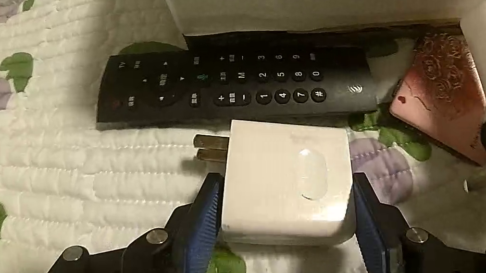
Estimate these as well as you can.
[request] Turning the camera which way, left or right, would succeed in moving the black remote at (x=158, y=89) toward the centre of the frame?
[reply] left
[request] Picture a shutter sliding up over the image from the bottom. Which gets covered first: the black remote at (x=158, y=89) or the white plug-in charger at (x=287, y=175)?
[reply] the white plug-in charger
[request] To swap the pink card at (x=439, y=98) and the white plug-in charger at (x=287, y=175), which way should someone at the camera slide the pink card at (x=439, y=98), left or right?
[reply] left
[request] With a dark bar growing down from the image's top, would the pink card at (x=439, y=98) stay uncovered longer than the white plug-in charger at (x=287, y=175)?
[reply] no
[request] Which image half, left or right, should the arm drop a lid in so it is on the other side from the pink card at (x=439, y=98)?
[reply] left
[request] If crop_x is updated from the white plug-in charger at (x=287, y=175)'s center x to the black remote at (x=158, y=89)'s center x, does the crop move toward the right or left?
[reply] left
